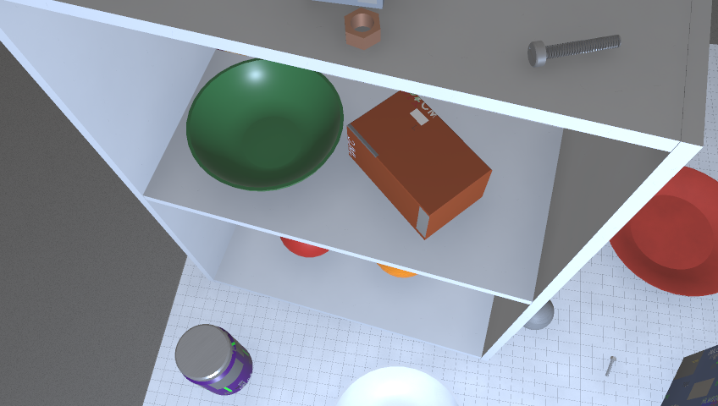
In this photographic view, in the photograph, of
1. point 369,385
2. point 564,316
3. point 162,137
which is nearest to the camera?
point 162,137

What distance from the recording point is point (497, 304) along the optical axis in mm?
688

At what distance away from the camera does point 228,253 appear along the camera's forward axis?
77.5 centimetres

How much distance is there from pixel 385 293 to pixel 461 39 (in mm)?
513

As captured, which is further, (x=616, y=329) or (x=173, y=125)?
(x=616, y=329)

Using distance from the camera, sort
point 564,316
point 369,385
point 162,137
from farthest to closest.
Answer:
point 564,316, point 369,385, point 162,137

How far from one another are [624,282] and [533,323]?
15.1 cm

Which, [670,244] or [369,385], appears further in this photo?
[670,244]

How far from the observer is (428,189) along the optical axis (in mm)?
465

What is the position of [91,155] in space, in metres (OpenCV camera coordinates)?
(-0.815, -0.146, 1.771)

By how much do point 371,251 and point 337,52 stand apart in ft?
0.840

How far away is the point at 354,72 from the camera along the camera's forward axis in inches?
10.61

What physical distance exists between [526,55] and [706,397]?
50.0 centimetres

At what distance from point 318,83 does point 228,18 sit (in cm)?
25.6

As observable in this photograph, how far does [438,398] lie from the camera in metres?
0.680

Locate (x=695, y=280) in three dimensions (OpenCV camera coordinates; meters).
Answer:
(0.429, 0.099, 0.740)

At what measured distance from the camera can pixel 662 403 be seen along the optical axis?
688 millimetres

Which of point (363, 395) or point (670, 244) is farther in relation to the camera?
point (670, 244)

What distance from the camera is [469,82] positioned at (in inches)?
10.30

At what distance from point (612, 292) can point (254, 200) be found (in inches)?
19.37

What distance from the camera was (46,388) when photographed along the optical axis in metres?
1.482

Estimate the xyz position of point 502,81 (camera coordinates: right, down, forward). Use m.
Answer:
(0.065, -0.055, 0.261)

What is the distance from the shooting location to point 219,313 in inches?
29.55
